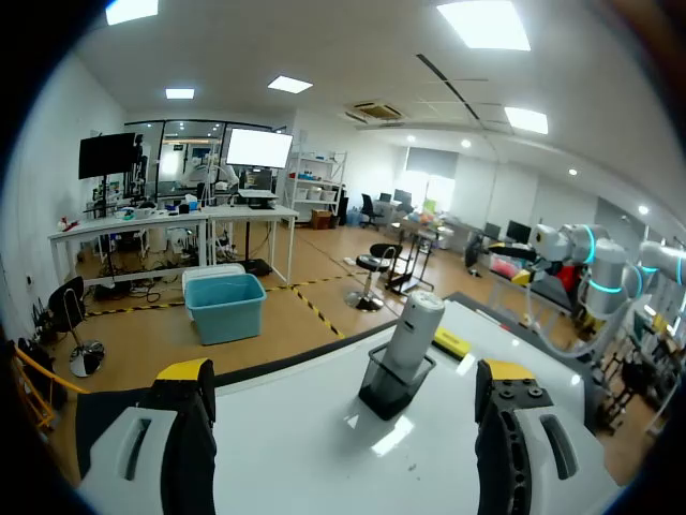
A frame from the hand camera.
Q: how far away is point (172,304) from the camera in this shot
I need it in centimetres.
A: Approx. 148.3 cm
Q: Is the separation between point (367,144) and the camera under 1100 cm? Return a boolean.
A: True
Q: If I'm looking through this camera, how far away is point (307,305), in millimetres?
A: Approx. 1978 mm
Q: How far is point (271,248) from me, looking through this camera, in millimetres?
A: Approx. 2413 mm
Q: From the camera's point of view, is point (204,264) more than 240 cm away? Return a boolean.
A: False
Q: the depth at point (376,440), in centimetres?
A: Approx. 25.1 cm
